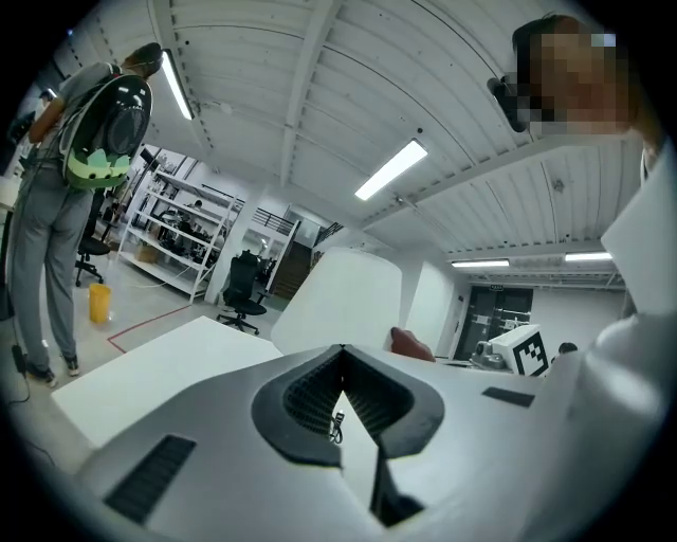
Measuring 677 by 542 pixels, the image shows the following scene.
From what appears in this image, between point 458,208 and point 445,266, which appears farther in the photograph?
point 445,266

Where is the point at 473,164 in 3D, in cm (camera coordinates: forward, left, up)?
(130.8, -153.8, 119.8)

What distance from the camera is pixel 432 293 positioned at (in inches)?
130.08

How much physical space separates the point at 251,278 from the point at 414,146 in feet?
8.742

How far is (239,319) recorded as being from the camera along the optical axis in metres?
2.040

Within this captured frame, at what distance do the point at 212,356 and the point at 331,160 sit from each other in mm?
2707

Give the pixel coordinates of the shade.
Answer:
[344,302]

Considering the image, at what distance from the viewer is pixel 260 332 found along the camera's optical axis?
2.298 metres

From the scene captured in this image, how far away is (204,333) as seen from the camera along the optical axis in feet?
1.436

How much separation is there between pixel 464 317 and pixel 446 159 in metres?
4.247

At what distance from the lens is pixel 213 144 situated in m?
2.296

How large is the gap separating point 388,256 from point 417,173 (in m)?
2.768

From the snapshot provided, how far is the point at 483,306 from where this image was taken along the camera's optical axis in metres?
3.436

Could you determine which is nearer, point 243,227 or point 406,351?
point 406,351

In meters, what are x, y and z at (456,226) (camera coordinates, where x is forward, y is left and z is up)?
(2.468, -2.127, 0.778)

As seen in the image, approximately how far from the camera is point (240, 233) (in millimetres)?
2789

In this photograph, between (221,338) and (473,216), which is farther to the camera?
(473,216)

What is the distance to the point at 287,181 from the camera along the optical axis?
9.839 ft
